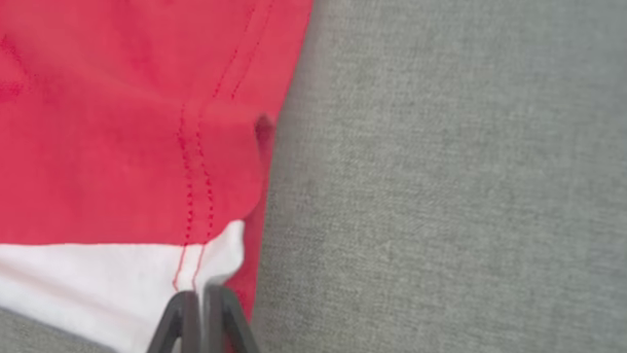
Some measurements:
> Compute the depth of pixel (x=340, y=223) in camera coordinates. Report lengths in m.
0.16 meters
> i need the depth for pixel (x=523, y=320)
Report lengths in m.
0.15 meters
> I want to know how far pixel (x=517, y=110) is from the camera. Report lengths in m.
0.17 meters
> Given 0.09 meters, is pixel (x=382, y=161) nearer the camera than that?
nope
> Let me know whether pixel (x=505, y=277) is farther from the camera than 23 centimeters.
nope
